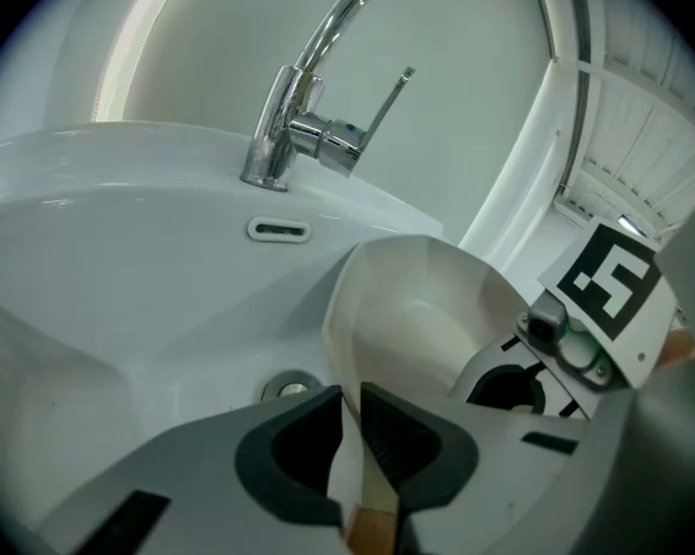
- what depth is point (x=411, y=243) at
- ~10.2 inches
- what depth is point (x=430, y=343) at
- ~9.3 inches
- what depth is point (x=296, y=344) at
- ~7.4 inches
- what depth is point (x=289, y=367) at
- ~6.7 inches
